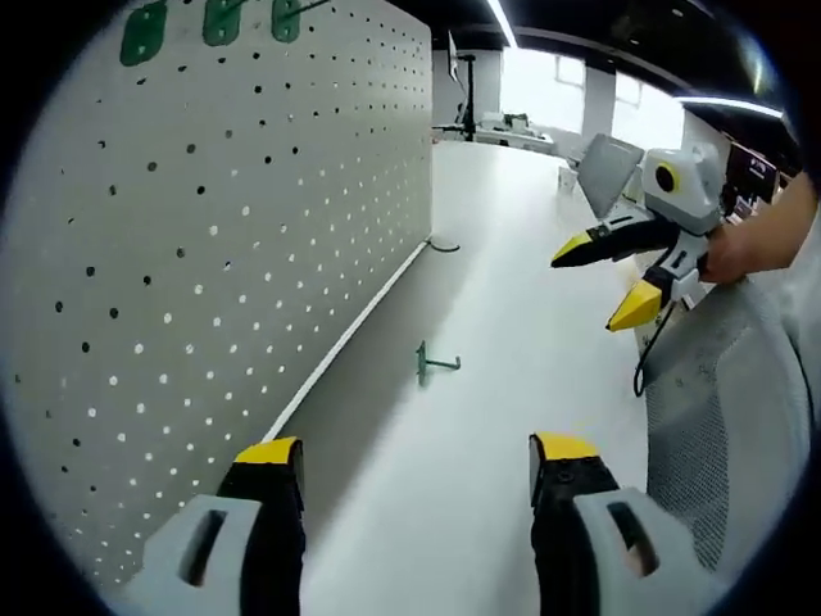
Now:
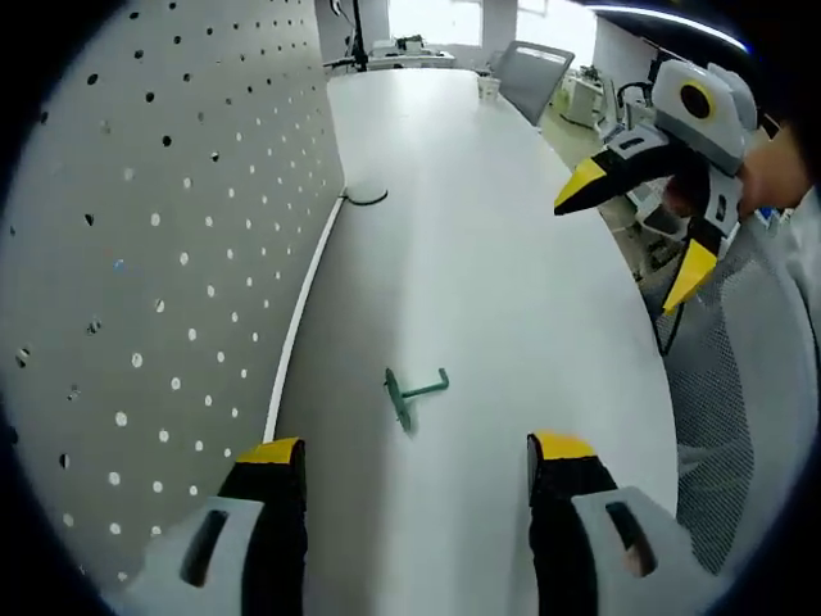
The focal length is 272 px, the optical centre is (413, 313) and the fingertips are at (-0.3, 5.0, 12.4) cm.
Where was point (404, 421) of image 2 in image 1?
[421, 378]
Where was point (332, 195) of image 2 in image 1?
[419, 236]
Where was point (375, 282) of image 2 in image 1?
[431, 300]
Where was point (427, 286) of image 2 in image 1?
[467, 309]
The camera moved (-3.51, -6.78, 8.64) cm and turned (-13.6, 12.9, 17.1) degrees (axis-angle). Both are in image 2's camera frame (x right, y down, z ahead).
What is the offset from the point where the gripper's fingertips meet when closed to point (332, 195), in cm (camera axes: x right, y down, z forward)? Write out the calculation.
Match in image 1: (419, 236)
Lens distortion: too large to triangulate
Depth ≈ 28.3 cm
Right of the camera ≈ -9.3 cm
Down from the camera ≈ -13.6 cm
Offset = (right, down, depth) − fingertips = (-9.3, -13.6, 28.3) − (-0.3, 5.0, 12.4) = (-9.0, -18.6, 15.9) cm
If I closed now, would that point be between the fingertips? no
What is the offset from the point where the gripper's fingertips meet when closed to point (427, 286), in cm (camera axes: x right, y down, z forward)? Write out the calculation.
Match in image 1: (467, 309)
Lens distortion: small
With the camera's turn undone = (467, 309) rotated by (13.6, -12.9, -17.1) degrees = (393, 237)
Shift in y = 237 − 286 = -49 px
Pixels from centre = 237 − 313 = -76 px
Depth = (focal length × move down − pixels from centre × move ahead) / shift = (272 × (-6.78) − (-76) × 8.64) / (-49) = (-1844.16 − (-656.64)) / (-49) = -1187.52 / (-49) = 24.2 cm
Right of the camera = (x − centre x) × depth / focal length = (427 − 413) × 24.2 / 272 = 1.2 cm
Down from the camera = (y − centre y) × depth / focal length = (286 − 313) × 24.2 / 272 = -2.4 cm
Offset = (right, down, depth) − fingertips = (1.2, -2.4, 24.2) − (-0.3, 5.0, 12.4) = (1.5, -7.4, 11.8) cm
If I closed now, would that point be between the fingertips? no
